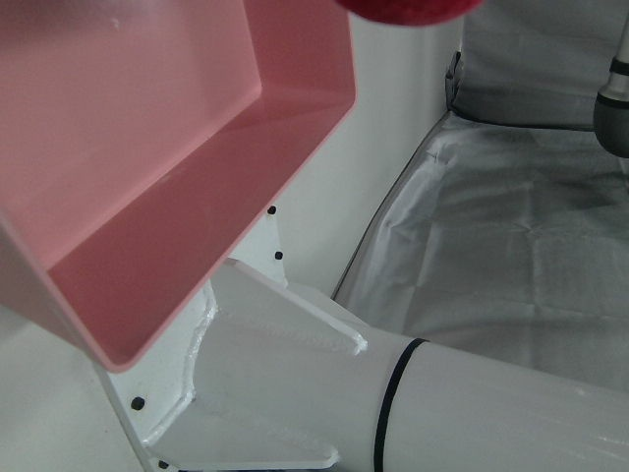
What's the range from the camera to the spot at pixel (379, 38)? Give it in inches. 29.3in
What's the camera's distance to the spot at pixel (253, 131)? Give it in inches. 15.8in
Where in the image do you see the bare basket, and how far from the camera (in inches)? (148, 187), 13.6in
